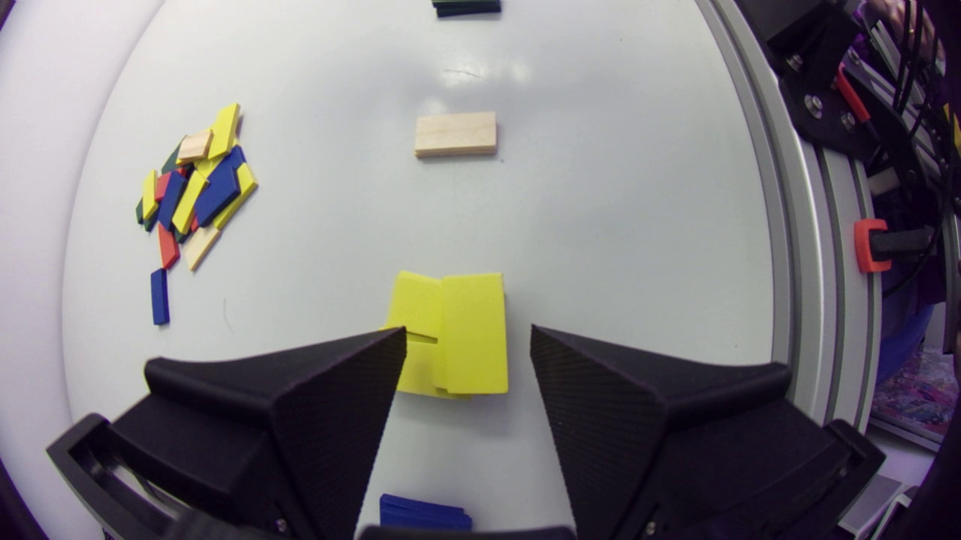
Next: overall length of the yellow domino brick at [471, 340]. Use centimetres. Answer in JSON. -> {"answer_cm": 4.4}
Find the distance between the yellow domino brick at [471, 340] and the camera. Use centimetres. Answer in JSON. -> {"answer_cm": 12.0}
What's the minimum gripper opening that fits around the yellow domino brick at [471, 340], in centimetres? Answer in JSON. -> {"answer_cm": 2.4}
